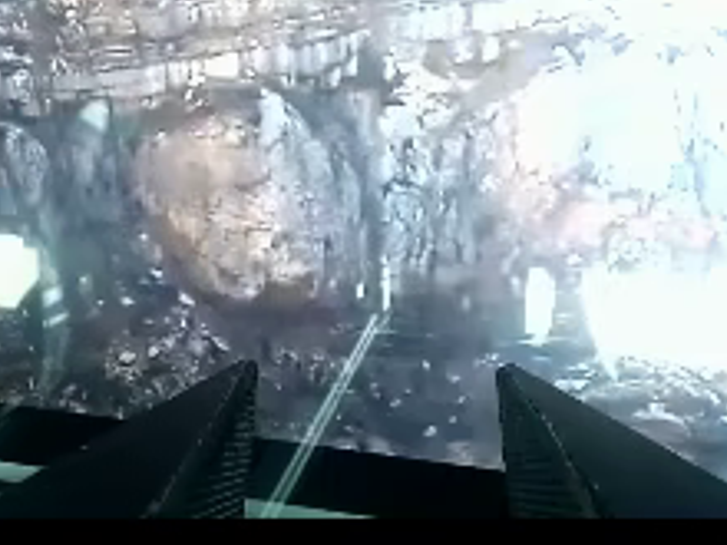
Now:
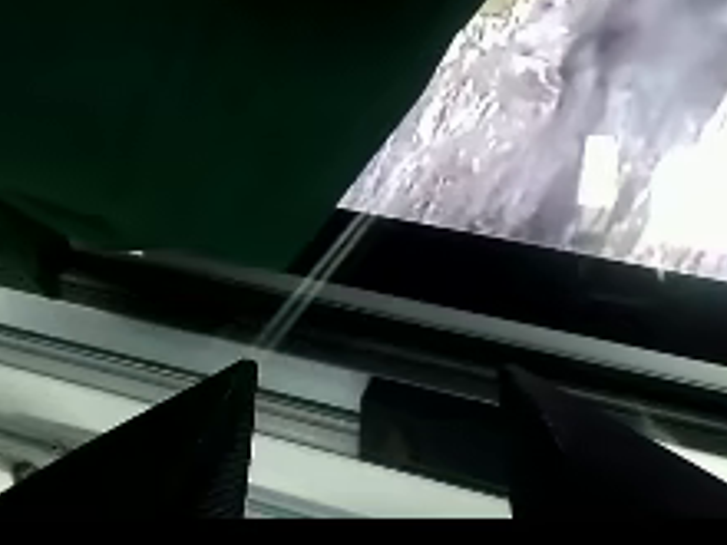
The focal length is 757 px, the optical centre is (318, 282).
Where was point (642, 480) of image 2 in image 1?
on the gripper
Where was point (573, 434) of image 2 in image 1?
on the gripper
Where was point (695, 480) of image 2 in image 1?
on the gripper
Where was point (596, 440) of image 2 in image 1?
on the gripper
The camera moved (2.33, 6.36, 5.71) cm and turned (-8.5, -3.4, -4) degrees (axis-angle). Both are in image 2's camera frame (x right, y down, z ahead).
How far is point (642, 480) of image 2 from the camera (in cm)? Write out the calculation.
In image 1: it moves with the camera, so can't triangulate
Depth by eye ≈ 11.8 cm
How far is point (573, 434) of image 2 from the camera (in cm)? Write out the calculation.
In image 1: it moves with the camera, so can't triangulate
Depth by eye ≈ 13.8 cm
